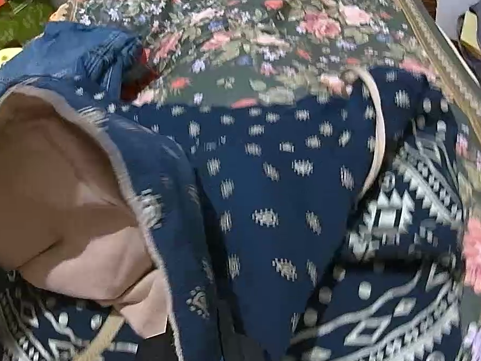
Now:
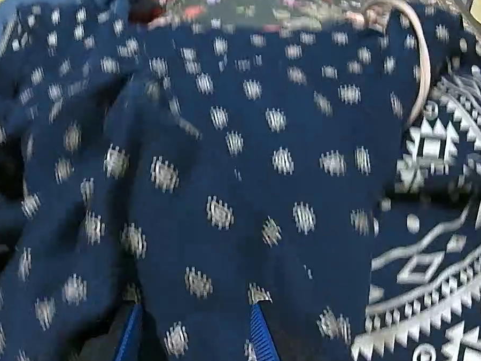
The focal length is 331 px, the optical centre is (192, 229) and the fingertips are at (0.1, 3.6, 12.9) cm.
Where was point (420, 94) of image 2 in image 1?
[373, 166]
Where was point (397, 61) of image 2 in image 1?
[352, 134]
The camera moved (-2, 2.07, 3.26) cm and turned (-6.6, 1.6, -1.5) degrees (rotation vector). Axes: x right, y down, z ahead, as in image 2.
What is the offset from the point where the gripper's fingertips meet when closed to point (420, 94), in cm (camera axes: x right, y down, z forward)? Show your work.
Match in image 1: (373, 166)
Lens distortion: too large to triangulate
Depth by eye ≈ 14.0 cm
Right of the camera ≈ 12.6 cm
Down from the camera ≈ -7.5 cm
From the fingertips = (right, down, depth) − fingertips = (12.6, -7.5, 14.0) − (0.1, 3.6, 12.9) = (12.5, -11.1, 1.1) cm
Between the fingers? no
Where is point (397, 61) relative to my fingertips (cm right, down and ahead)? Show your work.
Match in image 1: (352, 134)
Lens distortion: too large to triangulate
Depth by eye ≈ 14.6 cm
Right of the camera ≈ 11.9 cm
Down from the camera ≈ -9.8 cm
From the fingertips = (right, down, depth) − fingertips = (11.9, -9.8, 14.6) − (0.1, 3.6, 12.9) = (11.8, -13.4, 1.7) cm
Between the fingers? no
